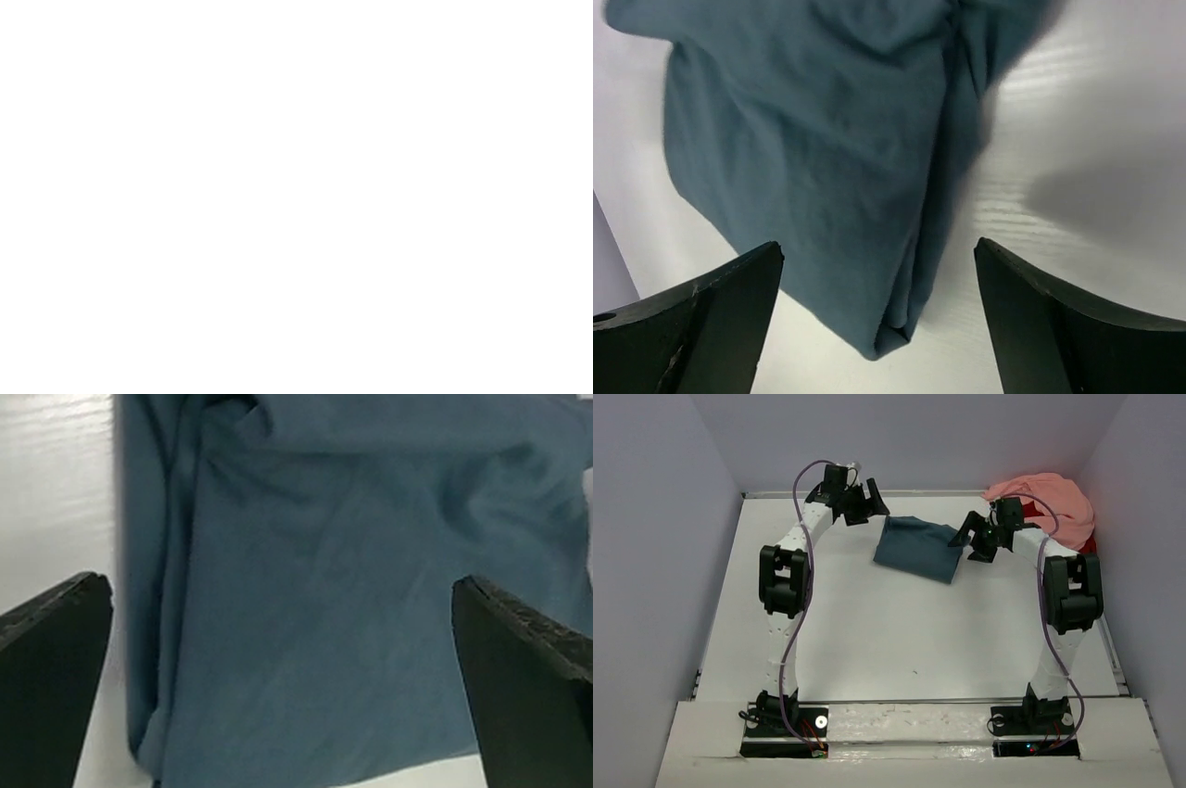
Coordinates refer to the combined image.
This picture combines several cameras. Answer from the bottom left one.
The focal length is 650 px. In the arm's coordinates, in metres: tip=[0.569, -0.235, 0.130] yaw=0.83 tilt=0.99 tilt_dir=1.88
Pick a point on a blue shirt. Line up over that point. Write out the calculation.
Blue shirt: pixel (353, 601)
Spot straight below the gripper: (123, 539)
Offset right in the picture ≈ 0.080 m
Offset up in the picture ≈ -0.028 m
Picture right, in the arm's axes = (cos(yaw), sin(yaw)) = (cos(0.83), sin(0.83)) = (0.675, 0.738)
Picture up, in the arm's axes = (-sin(yaw), cos(yaw)) = (-0.738, 0.675)
Move = offset right · picture right + offset up · picture up = 0.080 · (0.675, 0.738) + (-0.028) · (-0.738, 0.675) = (0.075, 0.040) m
New position = tip + move = (0.569, -0.235) + (0.075, 0.040) = (0.644, -0.195) m
Distance to move = √(0.075² + 0.040²) = 0.085 m
Lined up before moving (within 0.02 m)? 0.085 ≥ 0.02, so no
